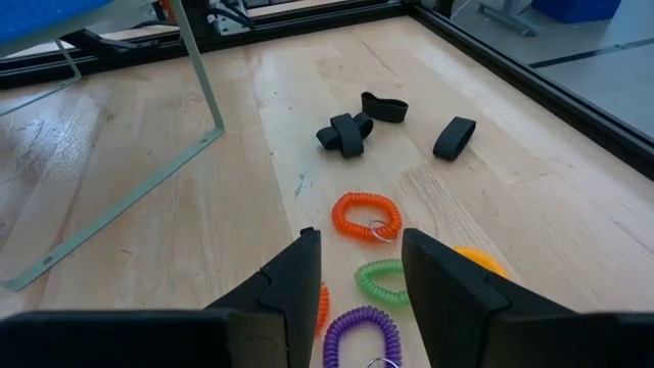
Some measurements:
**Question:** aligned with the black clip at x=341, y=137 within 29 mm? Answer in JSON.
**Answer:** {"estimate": true}

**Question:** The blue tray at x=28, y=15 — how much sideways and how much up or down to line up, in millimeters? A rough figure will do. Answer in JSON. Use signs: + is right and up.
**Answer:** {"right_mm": -180, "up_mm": 81}

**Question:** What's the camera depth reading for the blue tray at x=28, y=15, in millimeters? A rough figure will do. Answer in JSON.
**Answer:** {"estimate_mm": 184}

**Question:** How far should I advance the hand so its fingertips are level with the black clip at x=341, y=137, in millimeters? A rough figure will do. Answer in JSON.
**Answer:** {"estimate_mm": 217}

